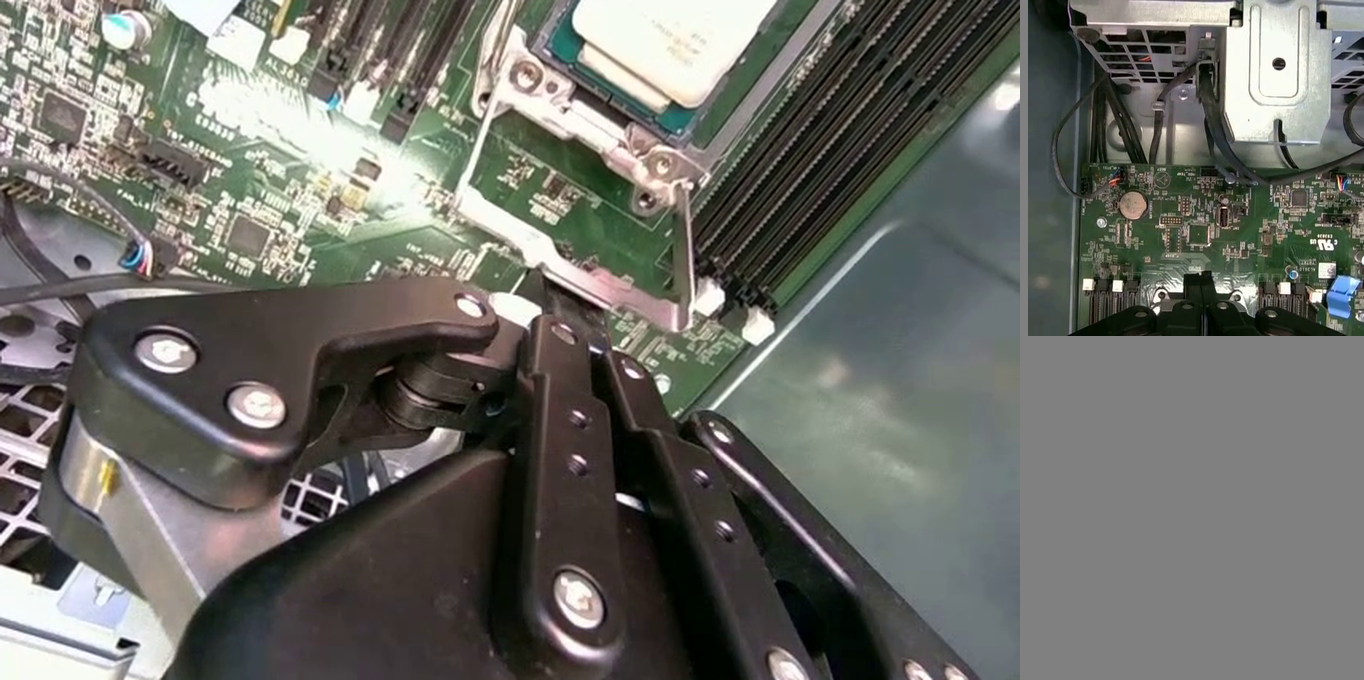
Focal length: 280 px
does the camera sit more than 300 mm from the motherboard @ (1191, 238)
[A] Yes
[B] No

B

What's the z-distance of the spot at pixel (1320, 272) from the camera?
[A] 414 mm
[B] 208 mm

B

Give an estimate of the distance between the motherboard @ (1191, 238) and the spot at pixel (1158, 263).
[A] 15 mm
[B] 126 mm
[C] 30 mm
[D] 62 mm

C

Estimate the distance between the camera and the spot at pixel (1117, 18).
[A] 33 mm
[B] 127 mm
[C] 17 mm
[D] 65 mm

B

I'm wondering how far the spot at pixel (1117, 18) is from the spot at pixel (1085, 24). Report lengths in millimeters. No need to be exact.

17 mm.

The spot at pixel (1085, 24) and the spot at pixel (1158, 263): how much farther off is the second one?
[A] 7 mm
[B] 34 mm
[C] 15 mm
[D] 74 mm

D

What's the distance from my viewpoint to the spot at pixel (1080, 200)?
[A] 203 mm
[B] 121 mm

A

